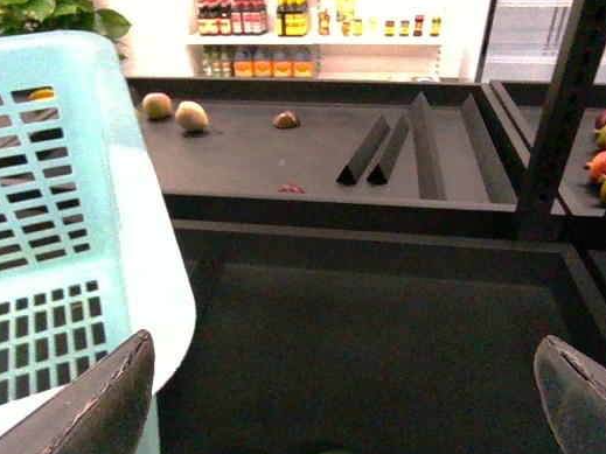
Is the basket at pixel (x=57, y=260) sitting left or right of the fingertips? Pretty sure it's left.
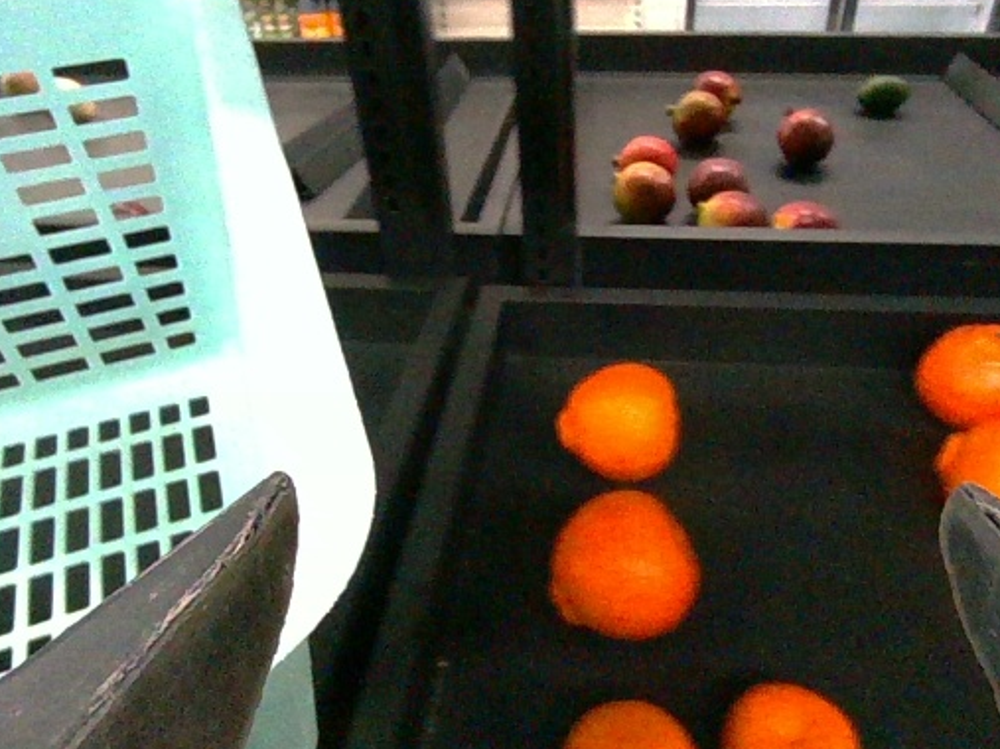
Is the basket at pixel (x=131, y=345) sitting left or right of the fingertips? Pretty sure it's left.
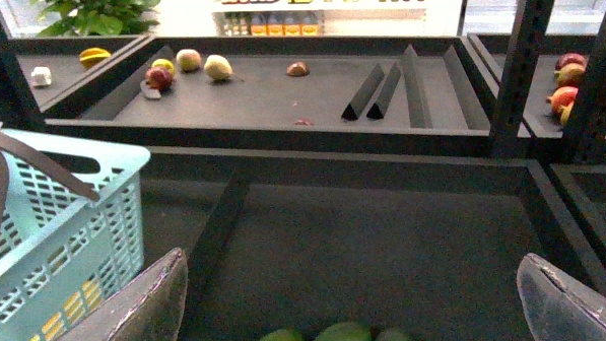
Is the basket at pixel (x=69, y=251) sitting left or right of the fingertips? Pretty sure it's left.
